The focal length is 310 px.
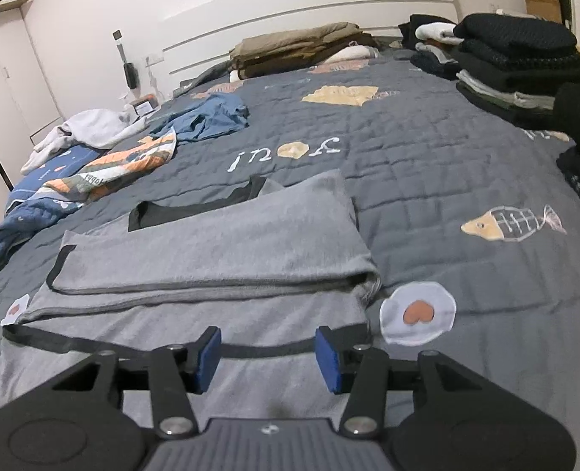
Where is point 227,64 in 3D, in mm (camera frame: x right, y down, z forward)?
(-325, -944, 1524)

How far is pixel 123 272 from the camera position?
35.2cm

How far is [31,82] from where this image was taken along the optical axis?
5.236 feet

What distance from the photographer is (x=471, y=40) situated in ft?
1.802

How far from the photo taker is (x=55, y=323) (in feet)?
0.997

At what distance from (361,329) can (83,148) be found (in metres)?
1.267

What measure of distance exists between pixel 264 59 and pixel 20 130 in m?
1.832

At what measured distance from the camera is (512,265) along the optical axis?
247 millimetres

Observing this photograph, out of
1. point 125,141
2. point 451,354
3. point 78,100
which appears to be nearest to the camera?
point 451,354

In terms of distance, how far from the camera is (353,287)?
26.7cm

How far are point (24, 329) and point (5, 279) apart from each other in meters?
0.266

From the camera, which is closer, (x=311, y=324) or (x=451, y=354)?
(x=451, y=354)

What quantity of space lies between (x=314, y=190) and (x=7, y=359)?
46.6 centimetres

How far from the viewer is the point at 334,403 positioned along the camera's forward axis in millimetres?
193

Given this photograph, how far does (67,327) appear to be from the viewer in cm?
29.8

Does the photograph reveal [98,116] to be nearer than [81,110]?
Yes

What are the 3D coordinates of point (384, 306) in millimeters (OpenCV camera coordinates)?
(82, 60, 257)

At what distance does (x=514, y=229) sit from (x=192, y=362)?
1.117 feet

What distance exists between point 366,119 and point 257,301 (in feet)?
1.616

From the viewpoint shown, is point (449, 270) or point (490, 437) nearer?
point (490, 437)

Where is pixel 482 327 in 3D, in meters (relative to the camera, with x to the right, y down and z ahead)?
(0.155, 0.070, 0.210)

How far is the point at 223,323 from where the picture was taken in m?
0.263

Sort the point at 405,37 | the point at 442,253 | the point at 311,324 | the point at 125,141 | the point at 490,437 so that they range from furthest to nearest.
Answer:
the point at 405,37
the point at 125,141
the point at 442,253
the point at 311,324
the point at 490,437
